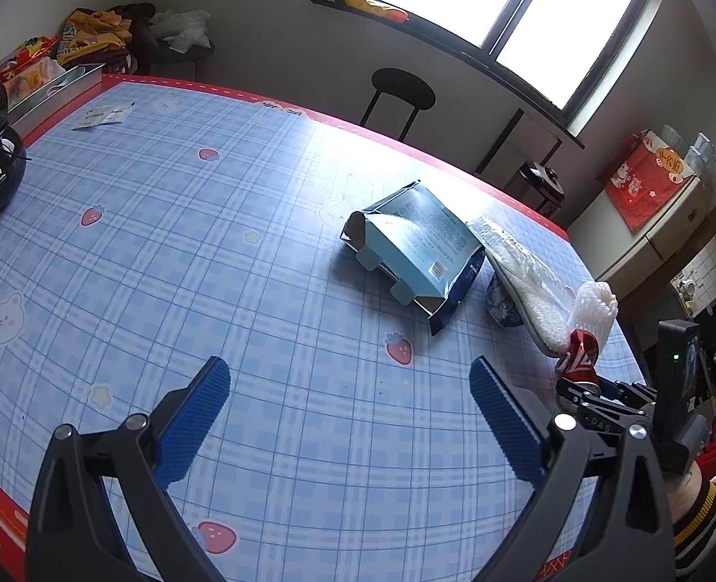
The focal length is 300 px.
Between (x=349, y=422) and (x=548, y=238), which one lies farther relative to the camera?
(x=548, y=238)

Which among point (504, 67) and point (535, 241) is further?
point (504, 67)

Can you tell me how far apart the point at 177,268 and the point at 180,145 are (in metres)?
0.195

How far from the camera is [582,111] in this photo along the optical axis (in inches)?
43.94

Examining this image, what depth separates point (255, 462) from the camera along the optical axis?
16.3 cm

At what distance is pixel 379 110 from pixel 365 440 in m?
1.278

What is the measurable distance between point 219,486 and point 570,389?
1.062 ft

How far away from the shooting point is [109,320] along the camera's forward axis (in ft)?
0.547

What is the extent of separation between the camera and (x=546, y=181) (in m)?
1.056

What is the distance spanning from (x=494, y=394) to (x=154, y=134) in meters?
0.442

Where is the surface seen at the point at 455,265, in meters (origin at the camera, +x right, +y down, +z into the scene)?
(0.108, -0.028, 0.319)

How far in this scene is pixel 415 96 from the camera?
90.3cm

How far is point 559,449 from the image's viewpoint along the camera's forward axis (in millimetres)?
57

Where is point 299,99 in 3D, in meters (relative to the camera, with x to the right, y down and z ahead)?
(-0.239, -0.788, 1.044)

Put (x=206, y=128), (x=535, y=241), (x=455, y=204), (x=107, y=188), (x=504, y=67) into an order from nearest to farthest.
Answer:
1. (x=107, y=188)
2. (x=206, y=128)
3. (x=455, y=204)
4. (x=535, y=241)
5. (x=504, y=67)

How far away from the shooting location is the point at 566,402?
0.811 ft

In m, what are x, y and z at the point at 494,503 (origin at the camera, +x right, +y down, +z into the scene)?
(0.121, 0.189, 0.196)

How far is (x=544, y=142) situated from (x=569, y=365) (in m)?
1.502

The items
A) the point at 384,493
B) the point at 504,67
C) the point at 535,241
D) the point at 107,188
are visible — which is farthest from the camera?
the point at 504,67

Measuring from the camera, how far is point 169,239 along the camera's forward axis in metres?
0.224

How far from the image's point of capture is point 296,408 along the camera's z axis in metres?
0.194

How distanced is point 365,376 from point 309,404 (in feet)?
0.167

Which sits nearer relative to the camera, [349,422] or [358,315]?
[349,422]
